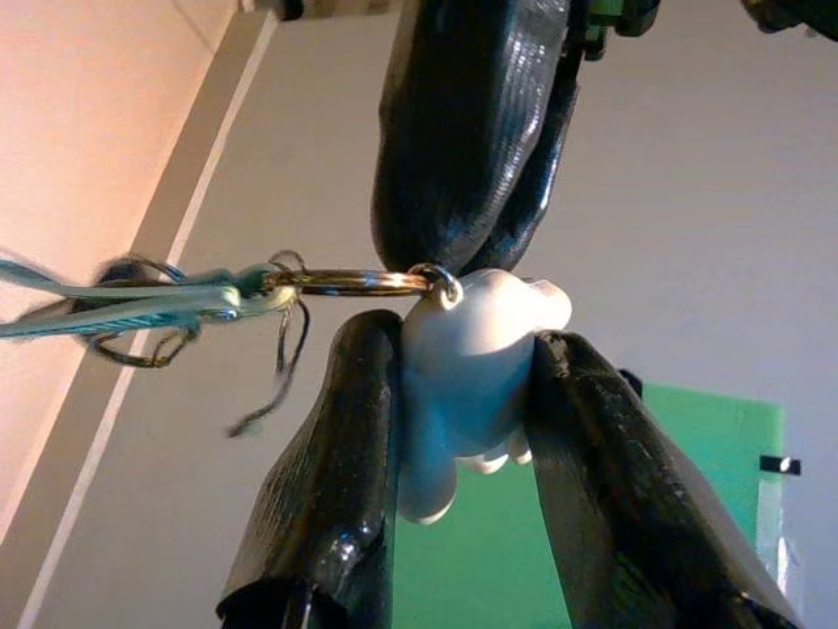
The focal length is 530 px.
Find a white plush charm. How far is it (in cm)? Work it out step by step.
Position in the image: (466, 346)
Endpoints: (429, 521), (501, 271)
Apparent size = √((501 - 429)² + (521 - 271)²) = 260 px
Physical size ≈ 4.5 cm
Depth = focal length · physical size / apparent size = 530 · 4.5 / 260 = 9.2 cm
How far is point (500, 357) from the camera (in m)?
0.09
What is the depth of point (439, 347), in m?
0.09
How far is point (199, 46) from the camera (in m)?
1.03
